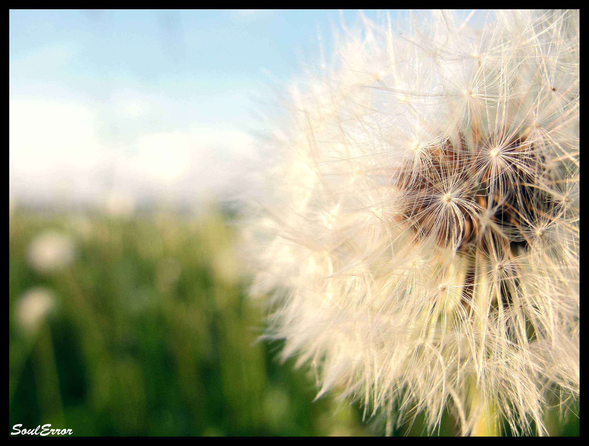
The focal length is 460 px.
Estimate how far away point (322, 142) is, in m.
0.053
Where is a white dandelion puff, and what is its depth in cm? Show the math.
Location: (432, 219)
Endpoints: (429, 425), (446, 13)
Span in the image = √((446 - 429)² + (425 - 13)²) = 412 px
Physical span ≈ 4.3 cm
Distance = focal length × physical span / span in the image = 460 × 4.3 / 412 = 4.8 cm
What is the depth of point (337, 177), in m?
0.052
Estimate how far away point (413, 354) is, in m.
0.049
